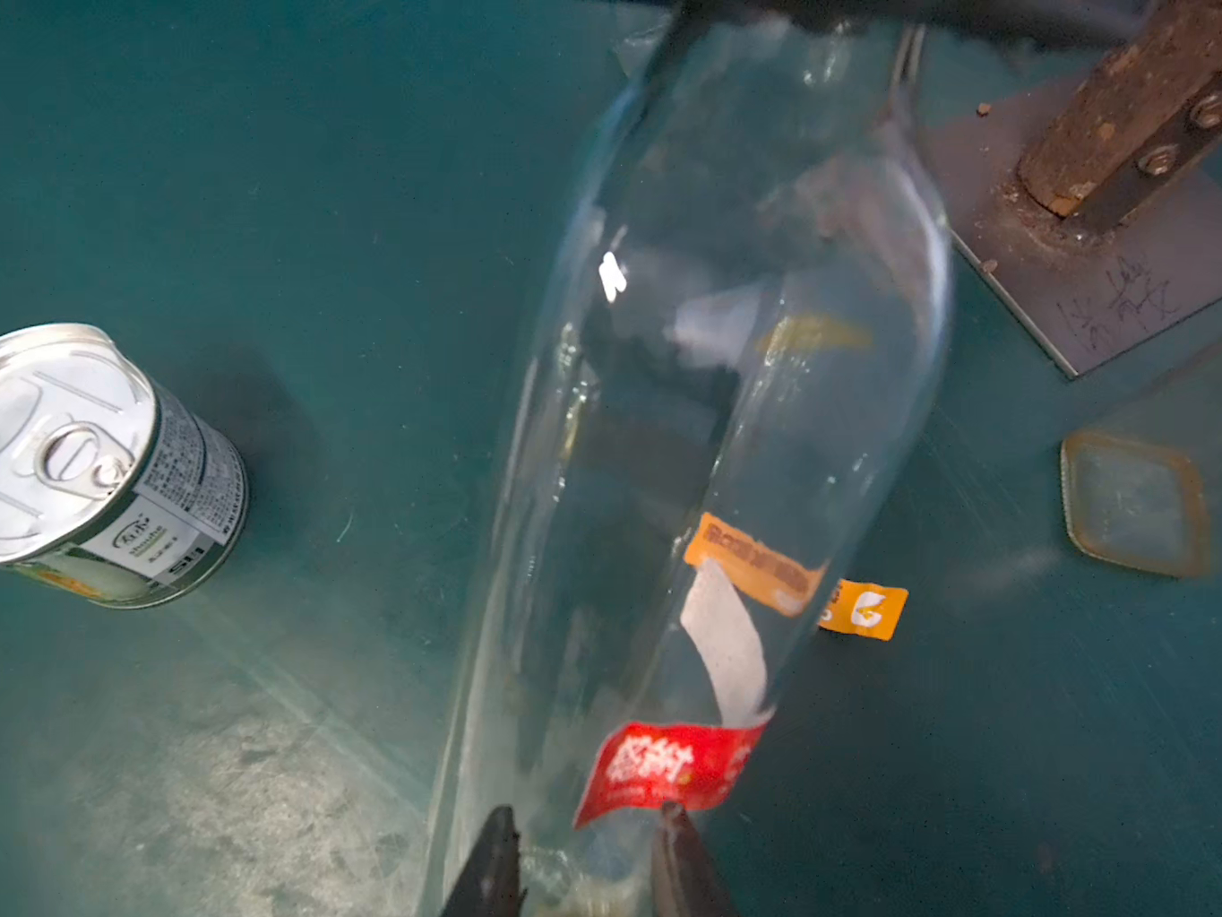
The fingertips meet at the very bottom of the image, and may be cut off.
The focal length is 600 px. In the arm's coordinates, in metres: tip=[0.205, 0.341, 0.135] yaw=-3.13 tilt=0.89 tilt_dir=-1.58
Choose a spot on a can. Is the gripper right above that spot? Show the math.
Can: at (62, 476)
Spot straight below the gripper: (563, 824)
Error right in the picture: about -0.163 m
Error up in the picture: about 0.093 m
Picture right, in the arm's axes = (cos(yaw), sin(yaw)) = (cos(-3.13), sin(-3.13)) = (-1.000, -0.012)
Picture up, in the arm's axes = (-sin(yaw), cos(yaw)) = (0.012, -1.000)
Move = error right * picture right + error up * picture up = -0.163 * (-1.000, -0.012) + 0.093 * (0.012, -1.000) = (0.164, -0.091) m
New position = tip + move = (0.205, 0.341) + (0.164, -0.091) = (0.369, 0.250) m
Length of the move = sqrt(0.164^2 + (-0.091)^2) = 0.188 m
Lined up (within 0.02 m)? 0.188 >= 0.02, so no
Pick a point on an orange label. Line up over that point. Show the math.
Orange label: at (868, 607)
Spot straight below the gripper: (563, 824)
Error right in the picture: about 0.116 m
Error up in the picture: about 0.072 m
Picture right, in the arm's axes = (cos(yaw), sin(yaw)) = (cos(-3.13), sin(-3.13)) = (-1.000, -0.012)
Picture up, in the arm's axes = (-sin(yaw), cos(yaw)) = (0.012, -1.000)
Move = error right * picture right + error up * picture up = 0.116 * (-1.000, -0.012) + 0.072 * (0.012, -1.000) = (-0.115, -0.073) m
New position = tip + move = (0.205, 0.341) + (-0.115, -0.073) = (0.090, 0.268) m
Length of the move = sqrt((-0.115)^2 + (-0.073)^2) = 0.136 m
Lined up already (within 0.02 m)? 0.136 >= 0.02, so no
